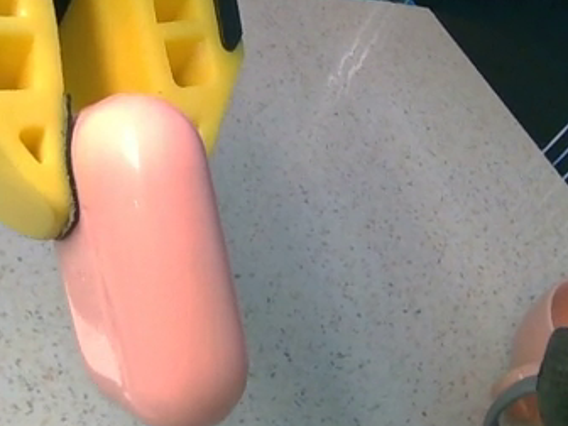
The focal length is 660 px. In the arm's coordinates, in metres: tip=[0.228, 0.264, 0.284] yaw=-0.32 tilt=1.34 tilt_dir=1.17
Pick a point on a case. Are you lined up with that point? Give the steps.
Case: pixel (156, 281)
Spot straight below the gripper: (182, 419)
Gap right in the image ≈ -0.009 m
Gap up in the image ≈ 0.016 m
Image right, in the arm's axes = (cos(yaw), sin(yaw)) = (cos(-0.32), sin(-0.32)) = (0.949, -0.315)
Image up, in the arm's axes = (-sin(yaw), cos(yaw)) = (0.315, 0.949)
Move = gap right × image right + gap up × image up = -0.009 × (0.949, -0.315) + 0.016 × (0.315, 0.949) = (-0.004, 0.018) m
Goal = tip + move = (0.228, 0.264) + (-0.004, 0.018) = (0.224, 0.282) m
Distance to move = √((-0.004)² + 0.018²) = 0.018 m
Lined up (within 0.02 m)? 0.018 < 0.02, so yes
